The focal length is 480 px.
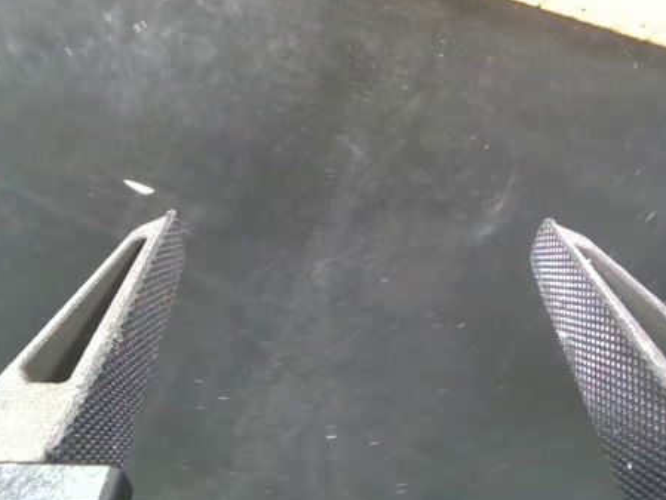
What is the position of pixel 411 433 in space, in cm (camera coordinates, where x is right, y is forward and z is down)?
(4.7, 29.0, 11.1)

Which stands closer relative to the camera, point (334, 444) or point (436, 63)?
point (334, 444)

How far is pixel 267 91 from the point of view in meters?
0.39

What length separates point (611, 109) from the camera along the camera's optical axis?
36.8cm

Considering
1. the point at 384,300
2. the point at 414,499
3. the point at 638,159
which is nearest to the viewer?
the point at 414,499

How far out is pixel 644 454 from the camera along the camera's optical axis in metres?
0.09

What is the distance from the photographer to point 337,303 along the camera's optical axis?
316mm

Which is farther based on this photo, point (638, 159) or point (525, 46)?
point (525, 46)

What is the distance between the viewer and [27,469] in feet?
0.22

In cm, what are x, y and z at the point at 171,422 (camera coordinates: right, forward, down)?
(-10.0, 29.3, 10.6)

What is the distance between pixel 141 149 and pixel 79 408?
323 millimetres

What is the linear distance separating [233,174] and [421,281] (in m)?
0.16

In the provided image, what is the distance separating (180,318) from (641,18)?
40.5 centimetres

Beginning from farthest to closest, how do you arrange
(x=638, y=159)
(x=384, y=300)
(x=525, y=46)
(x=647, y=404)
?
(x=525, y=46)
(x=638, y=159)
(x=384, y=300)
(x=647, y=404)

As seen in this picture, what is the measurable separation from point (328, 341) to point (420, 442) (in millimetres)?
82

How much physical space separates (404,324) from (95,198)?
239mm

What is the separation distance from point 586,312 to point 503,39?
0.34 meters

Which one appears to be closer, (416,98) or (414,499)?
(414,499)

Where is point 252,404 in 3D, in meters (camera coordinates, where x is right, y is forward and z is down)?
(-0.050, 0.296, 0.096)

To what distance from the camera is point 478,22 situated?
1.312 feet

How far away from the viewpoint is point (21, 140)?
1.206 feet

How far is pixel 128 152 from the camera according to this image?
365 mm

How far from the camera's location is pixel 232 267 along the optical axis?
0.33m
